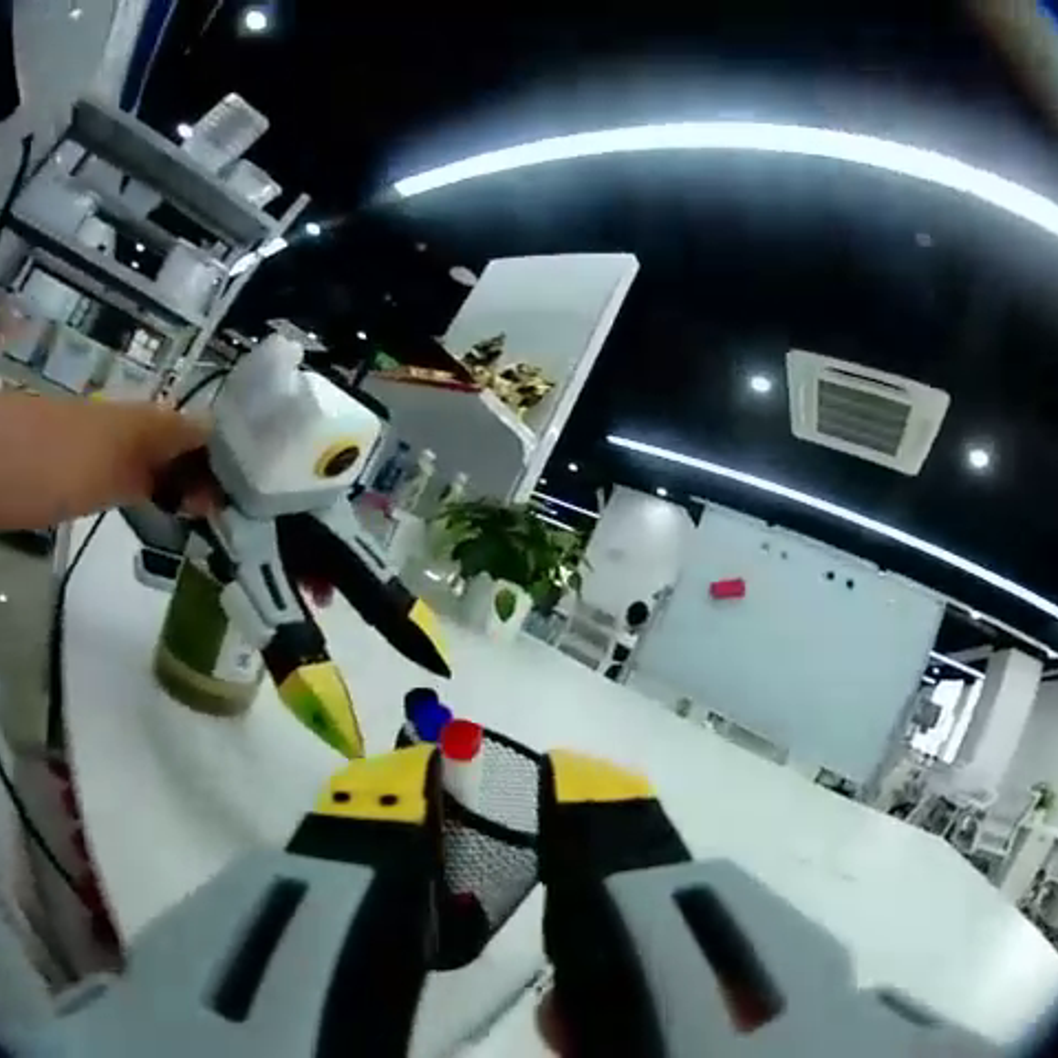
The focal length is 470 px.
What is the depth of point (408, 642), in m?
0.27
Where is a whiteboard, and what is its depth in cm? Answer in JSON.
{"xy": [812, 660], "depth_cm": 109.4}
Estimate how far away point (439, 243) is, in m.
3.13
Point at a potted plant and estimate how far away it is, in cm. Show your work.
Location: (519, 563)
Edges: (462, 576), (580, 538)
Apparent size = √((580 - 462)² + (576 - 538)²) = 124 px
Actual size ≈ 28.1 cm
Depth = focal length · actual size / apparent size = 470 · 28.1 / 124 = 106.5 cm
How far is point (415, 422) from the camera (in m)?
1.59
